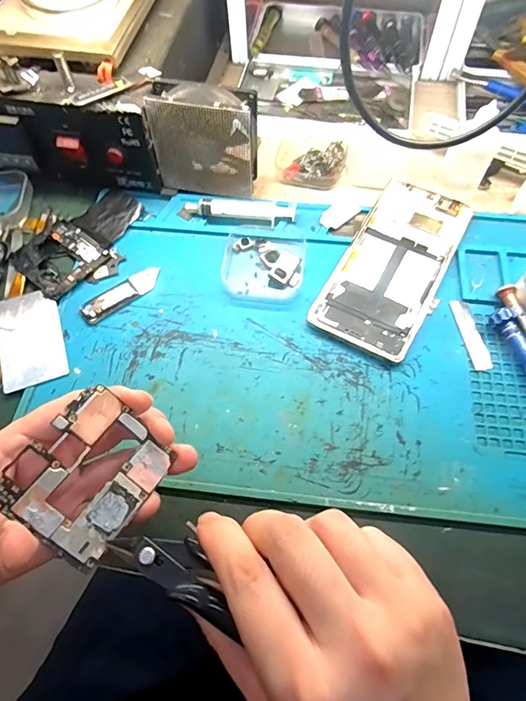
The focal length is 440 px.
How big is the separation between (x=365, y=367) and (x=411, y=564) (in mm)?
151

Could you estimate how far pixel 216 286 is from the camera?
1.141 ft

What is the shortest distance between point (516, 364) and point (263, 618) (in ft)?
0.825

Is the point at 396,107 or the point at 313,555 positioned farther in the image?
the point at 396,107

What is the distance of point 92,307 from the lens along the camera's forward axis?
337 millimetres

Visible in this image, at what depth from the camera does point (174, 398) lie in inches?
12.09

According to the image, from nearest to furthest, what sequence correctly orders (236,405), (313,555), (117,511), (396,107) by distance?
1. (313,555)
2. (117,511)
3. (236,405)
4. (396,107)

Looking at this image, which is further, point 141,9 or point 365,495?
point 141,9

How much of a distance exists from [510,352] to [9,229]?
413mm

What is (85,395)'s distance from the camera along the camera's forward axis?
0.692 feet

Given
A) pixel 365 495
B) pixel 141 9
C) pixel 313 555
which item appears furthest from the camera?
pixel 141 9

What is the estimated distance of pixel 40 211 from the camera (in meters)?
0.389

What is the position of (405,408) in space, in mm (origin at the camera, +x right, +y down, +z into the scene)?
(97, 39, 299)

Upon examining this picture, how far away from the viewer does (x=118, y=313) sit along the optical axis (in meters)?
0.339

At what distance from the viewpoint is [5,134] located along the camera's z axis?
356 mm

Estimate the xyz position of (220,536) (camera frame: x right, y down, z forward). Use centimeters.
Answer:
(-1.8, 8.0, 18.8)

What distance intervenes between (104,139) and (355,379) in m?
0.282

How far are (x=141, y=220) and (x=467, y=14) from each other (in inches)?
14.02

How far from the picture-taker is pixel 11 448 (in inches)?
8.80

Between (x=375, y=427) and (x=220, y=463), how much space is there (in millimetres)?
106

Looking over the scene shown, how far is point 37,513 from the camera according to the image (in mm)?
190

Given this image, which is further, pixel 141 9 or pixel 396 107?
pixel 396 107

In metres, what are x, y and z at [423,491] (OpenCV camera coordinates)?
(0.100, 0.088, 0.273)
